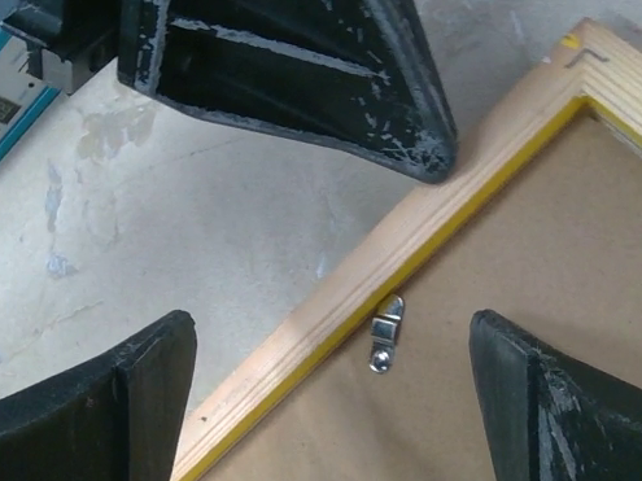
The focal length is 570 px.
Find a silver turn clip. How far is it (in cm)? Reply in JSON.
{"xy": [391, 311], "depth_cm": 16.9}
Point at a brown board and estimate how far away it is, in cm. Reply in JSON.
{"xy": [597, 254], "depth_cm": 14.2}
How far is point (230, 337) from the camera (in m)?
0.214
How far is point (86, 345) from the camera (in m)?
0.259
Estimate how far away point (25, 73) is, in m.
0.295
